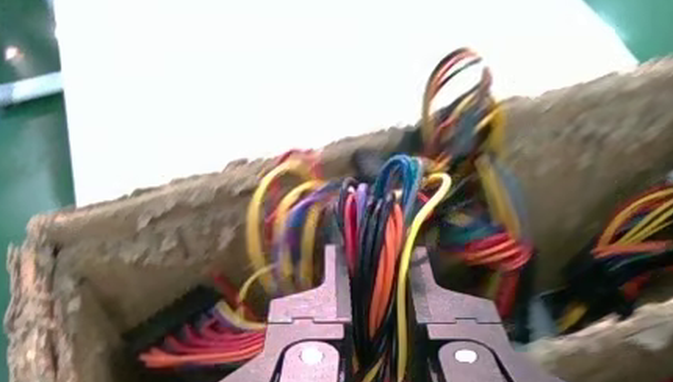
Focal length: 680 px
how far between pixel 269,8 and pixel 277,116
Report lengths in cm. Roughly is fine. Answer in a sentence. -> A straight line from pixel 269,8 to pixel 277,116 would be 18 centimeters long.
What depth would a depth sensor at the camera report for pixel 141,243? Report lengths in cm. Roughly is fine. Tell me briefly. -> The image puts pixel 141,243 at a depth of 26 centimeters.
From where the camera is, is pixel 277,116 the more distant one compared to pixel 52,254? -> Yes.
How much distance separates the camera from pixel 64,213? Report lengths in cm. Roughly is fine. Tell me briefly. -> Pixel 64,213 sits 25 centimeters from the camera.
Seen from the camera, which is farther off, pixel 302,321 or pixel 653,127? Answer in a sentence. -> Out of pixel 302,321 and pixel 653,127, the one further from the camera is pixel 653,127.
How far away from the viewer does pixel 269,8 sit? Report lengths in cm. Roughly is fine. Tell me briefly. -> Pixel 269,8 lies at roughly 79 centimeters from the camera.
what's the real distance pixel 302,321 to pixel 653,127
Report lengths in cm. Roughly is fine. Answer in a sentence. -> Measured in 3D, the distance from pixel 302,321 to pixel 653,127 is 23 centimeters.
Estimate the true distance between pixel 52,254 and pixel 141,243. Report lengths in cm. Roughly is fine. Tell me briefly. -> The distance of pixel 52,254 from pixel 141,243 is about 3 centimeters.
